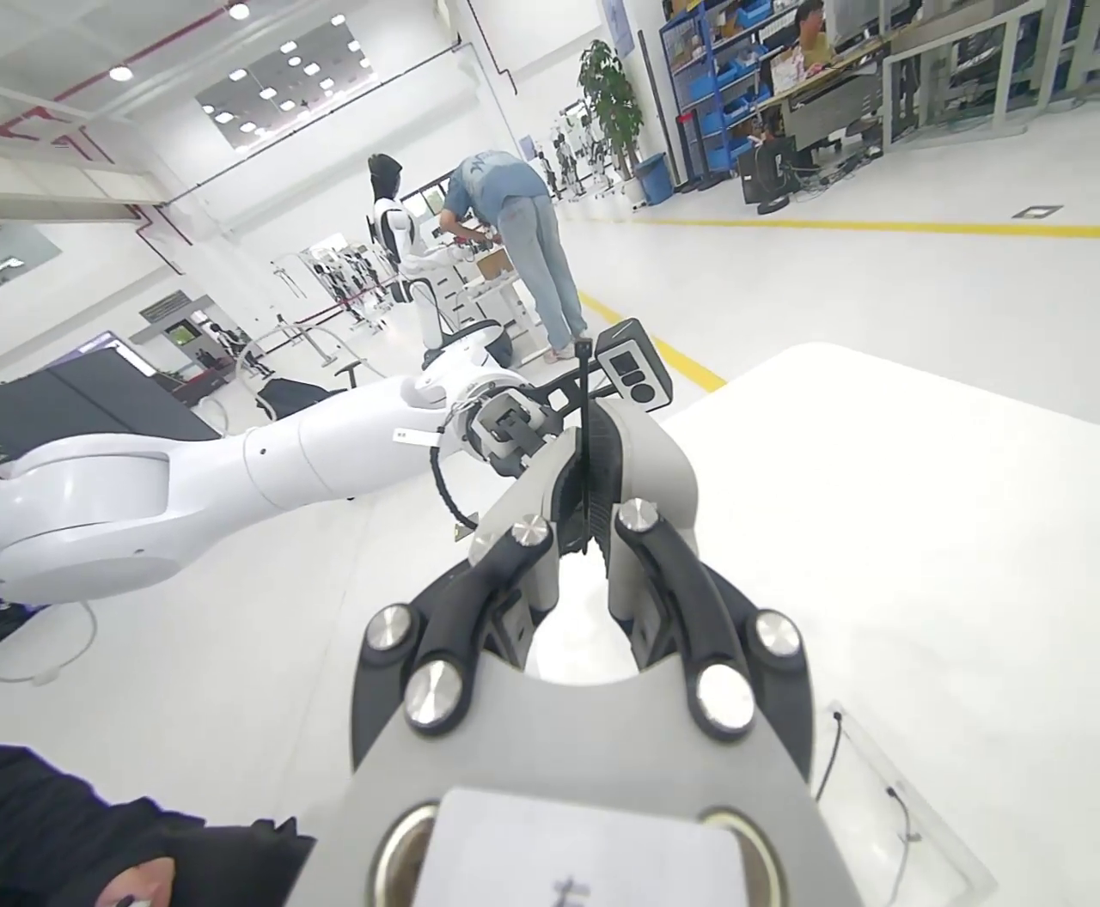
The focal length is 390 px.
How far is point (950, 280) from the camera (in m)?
1.635
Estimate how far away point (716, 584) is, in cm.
7.9
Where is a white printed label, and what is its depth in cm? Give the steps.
Location: (583, 850)
Opposite edges: (428, 848), (740, 848)
Span in the image = 740 - 428 = 312 px
Physical span: about 3.6 cm
Depth = focal length * physical span / span in the image = 390 * 3.6 / 312 = 4.5 cm
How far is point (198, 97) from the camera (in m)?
4.460
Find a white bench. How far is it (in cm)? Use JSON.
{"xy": [861, 514], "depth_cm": 39.0}
